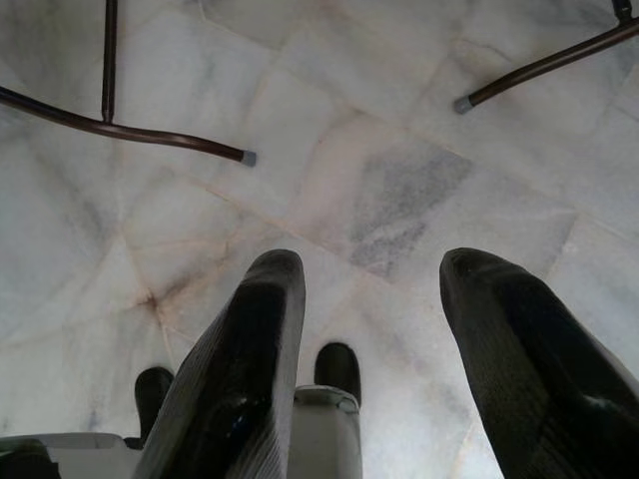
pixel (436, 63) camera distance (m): 0.719
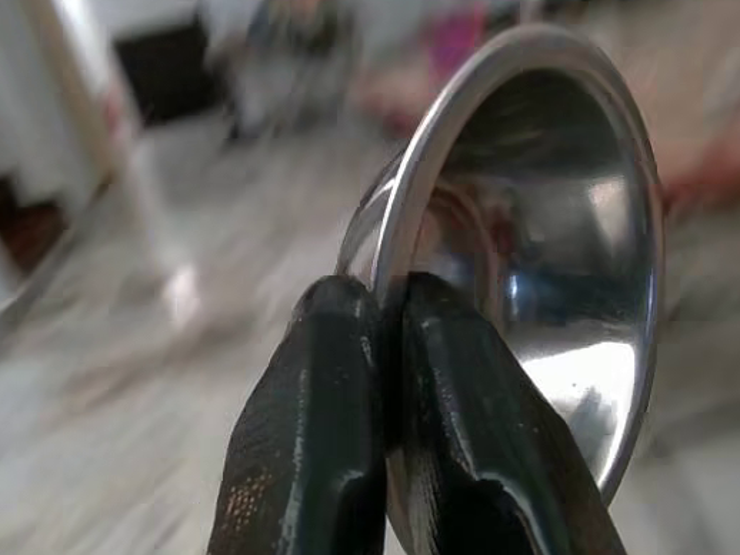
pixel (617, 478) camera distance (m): 0.150
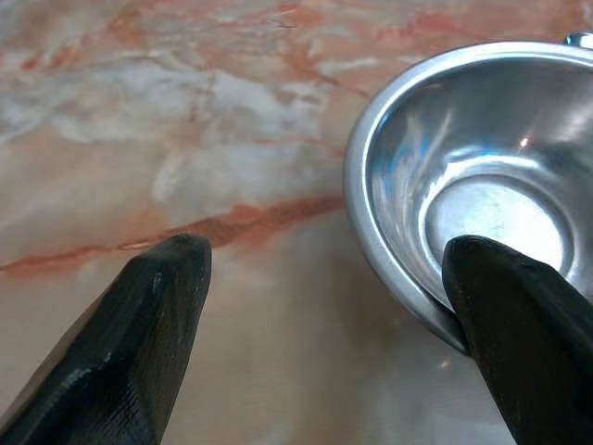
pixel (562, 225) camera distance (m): 0.147
